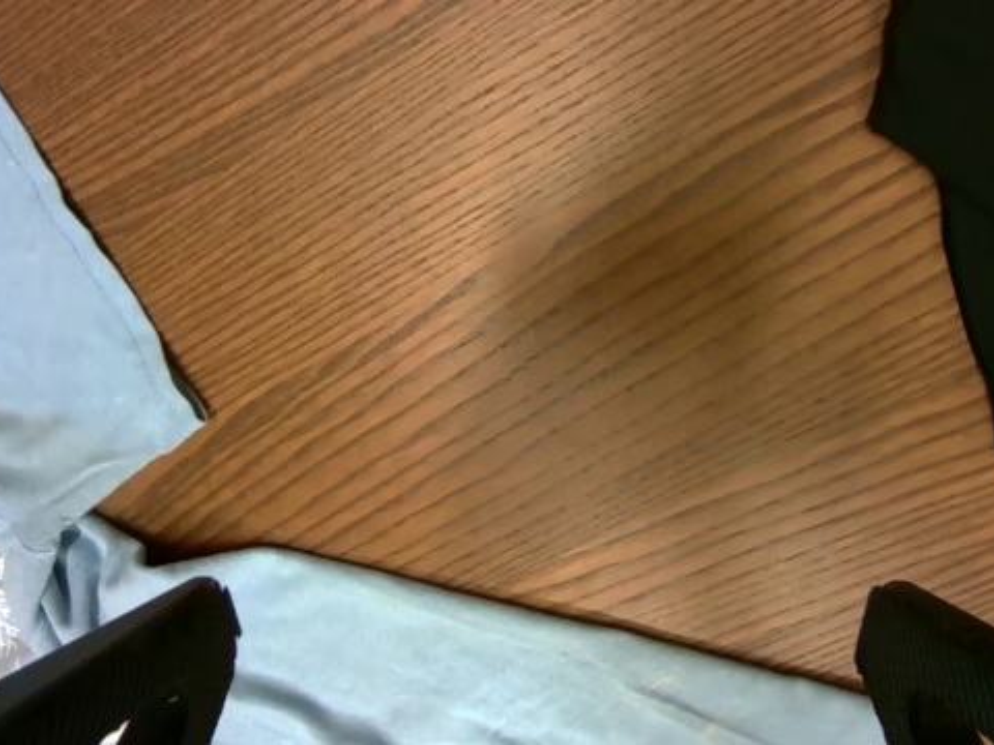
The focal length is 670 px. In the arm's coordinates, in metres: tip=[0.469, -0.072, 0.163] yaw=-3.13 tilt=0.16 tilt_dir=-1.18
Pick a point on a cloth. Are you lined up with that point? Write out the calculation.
Cloth: pixel (40, 404)
Spot straight below the gripper: (575, 339)
Gap right in the picture ≈ -0.226 m
Gap up in the picture ≈ -0.033 m
Picture right, in the arm's axes = (cos(yaw), sin(yaw)) = (cos(-3.13), sin(-3.13)) = (-1.000, -0.012)
Picture up, in the arm's axes = (-sin(yaw), cos(yaw)) = (0.012, -1.000)
Move = gap right × picture right + gap up × picture up = -0.226 × (-1.000, -0.012) + (-0.033) × (0.012, -1.000) = (0.226, 0.036) m
Goal = tip + move = (0.469, -0.072) + (0.226, 0.036) = (0.695, -0.036) m
Length of the move = √(0.226² + 0.036²) = 0.229 m
Lined up (within 0.02 m)? 0.229 ≥ 0.02, so no
